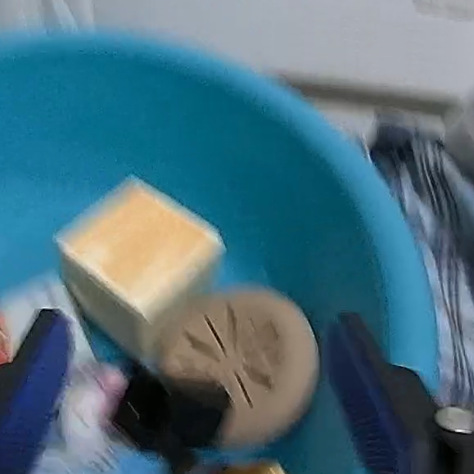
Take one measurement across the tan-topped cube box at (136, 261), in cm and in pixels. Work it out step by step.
Real span ≈ 6.8 cm
Endpoints: (82, 216), (187, 304)
Span in pixels = √((187 − 82)² + (304 − 216)²) = 137 px
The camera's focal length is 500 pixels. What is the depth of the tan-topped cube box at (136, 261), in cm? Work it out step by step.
Depth = focal length × real span ÷ span in pixels = 500 × 6.8 ÷ 137 = 24.8 cm
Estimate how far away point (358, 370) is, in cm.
9.2
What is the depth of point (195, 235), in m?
0.243
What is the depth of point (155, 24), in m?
1.260
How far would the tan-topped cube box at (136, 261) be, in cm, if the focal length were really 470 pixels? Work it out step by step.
Depth = focal length × real span ÷ span in pixels = 470 × 6.8 ÷ 137 = 23.3 cm
